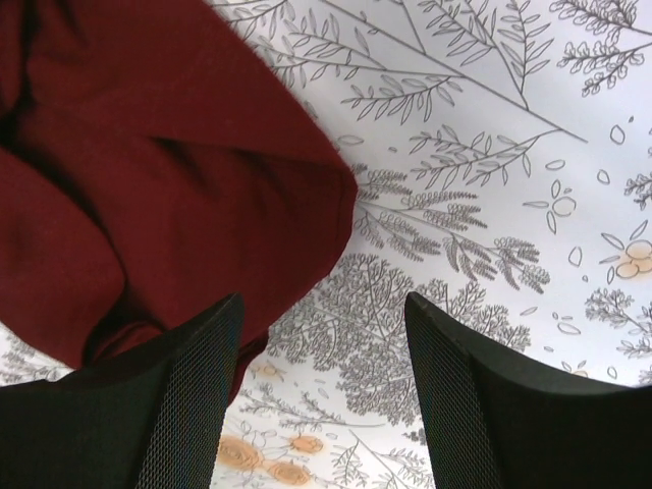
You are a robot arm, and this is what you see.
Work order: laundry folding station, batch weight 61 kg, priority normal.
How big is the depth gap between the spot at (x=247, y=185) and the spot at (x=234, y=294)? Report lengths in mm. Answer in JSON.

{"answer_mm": 23}

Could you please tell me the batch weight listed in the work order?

61 kg

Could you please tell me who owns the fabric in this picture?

The photo can't show that.

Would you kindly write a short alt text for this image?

Black gripper fingers above a folded dark red cloth on a white, leaf-patterned surface.

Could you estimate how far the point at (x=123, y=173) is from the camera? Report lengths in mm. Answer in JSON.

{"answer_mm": 169}

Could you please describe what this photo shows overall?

A piece of dark red fabric lies loosely folded on the left side of a white surface printed with grey leaves and branches and a few orange spots. Two black gripper fingers with a textured surface reach in from the bottom of the view.

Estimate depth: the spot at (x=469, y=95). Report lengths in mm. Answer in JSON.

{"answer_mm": 137}

